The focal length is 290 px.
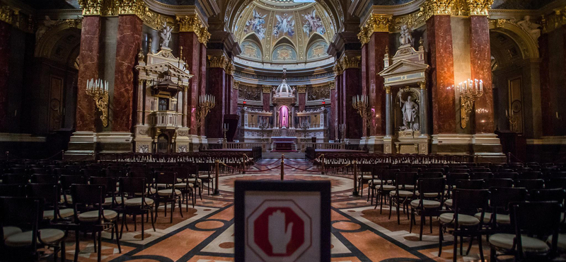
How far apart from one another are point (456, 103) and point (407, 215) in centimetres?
1097

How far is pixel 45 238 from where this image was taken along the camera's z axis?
118 inches

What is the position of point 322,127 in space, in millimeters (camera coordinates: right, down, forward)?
(4842, -480, 35219)

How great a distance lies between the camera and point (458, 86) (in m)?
14.1

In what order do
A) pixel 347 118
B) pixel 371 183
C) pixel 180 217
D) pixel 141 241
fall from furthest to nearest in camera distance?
pixel 347 118
pixel 371 183
pixel 180 217
pixel 141 241

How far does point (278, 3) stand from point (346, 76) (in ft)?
56.5

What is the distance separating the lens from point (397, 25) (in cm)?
1817

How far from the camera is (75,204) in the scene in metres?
3.71

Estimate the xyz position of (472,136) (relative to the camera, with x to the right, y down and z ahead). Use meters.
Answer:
(9.19, 0.26, 13.87)

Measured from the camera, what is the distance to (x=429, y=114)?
51.5ft

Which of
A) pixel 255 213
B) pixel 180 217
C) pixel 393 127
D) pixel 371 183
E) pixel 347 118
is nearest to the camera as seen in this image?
pixel 255 213

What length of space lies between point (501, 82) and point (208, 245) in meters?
21.5

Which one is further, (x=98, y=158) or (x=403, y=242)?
(x=98, y=158)

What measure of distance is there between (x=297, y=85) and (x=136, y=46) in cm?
2517

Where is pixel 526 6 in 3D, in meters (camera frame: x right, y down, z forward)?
(13.46, -6.91, 15.81)

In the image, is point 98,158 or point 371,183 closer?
point 371,183

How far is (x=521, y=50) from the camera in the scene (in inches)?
640

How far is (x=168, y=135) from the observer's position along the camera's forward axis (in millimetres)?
16562

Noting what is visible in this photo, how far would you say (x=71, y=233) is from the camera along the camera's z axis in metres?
4.77

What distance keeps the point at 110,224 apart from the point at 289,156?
63.6 feet

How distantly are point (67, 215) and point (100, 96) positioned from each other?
11.7 m

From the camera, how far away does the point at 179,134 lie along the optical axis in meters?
17.1

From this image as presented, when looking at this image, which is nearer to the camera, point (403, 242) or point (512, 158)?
point (403, 242)
